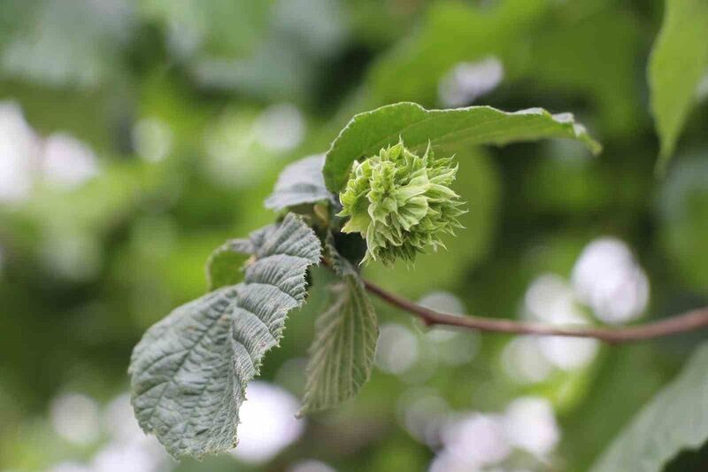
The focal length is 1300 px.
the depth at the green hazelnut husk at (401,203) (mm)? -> I'd say 416 mm.
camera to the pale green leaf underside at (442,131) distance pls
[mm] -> Maybe 446 mm.
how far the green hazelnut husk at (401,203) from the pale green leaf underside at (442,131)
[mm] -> Straight line: 42 mm.
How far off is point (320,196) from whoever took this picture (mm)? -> Maybe 460 mm.
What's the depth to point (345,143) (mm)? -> Point (345,143) sits about 442 mm away.
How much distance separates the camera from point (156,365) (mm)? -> 465 mm from the camera.
